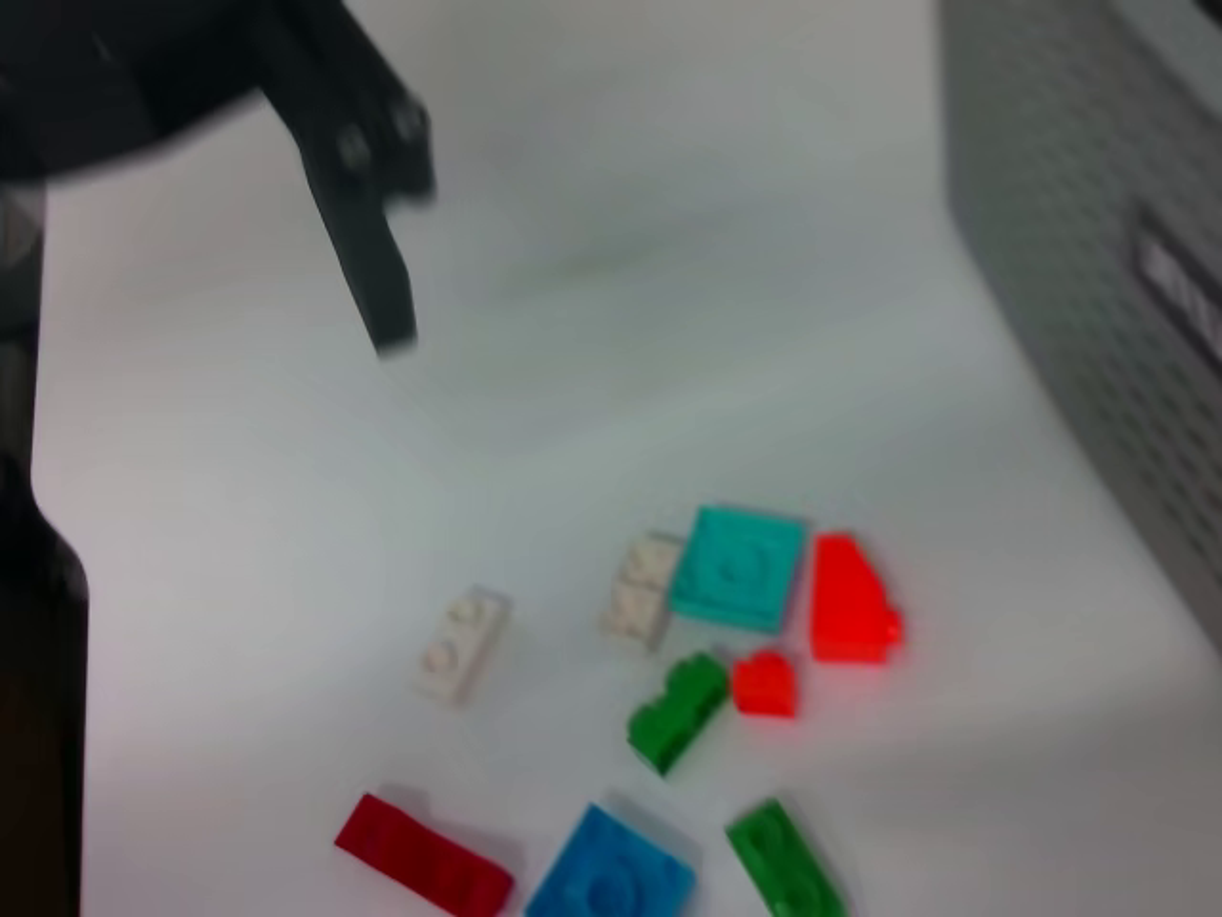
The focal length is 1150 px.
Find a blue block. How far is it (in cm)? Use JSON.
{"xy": [739, 562], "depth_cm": 32.6}
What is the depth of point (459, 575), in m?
0.355
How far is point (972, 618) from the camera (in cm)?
31.0
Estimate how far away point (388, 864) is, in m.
0.300
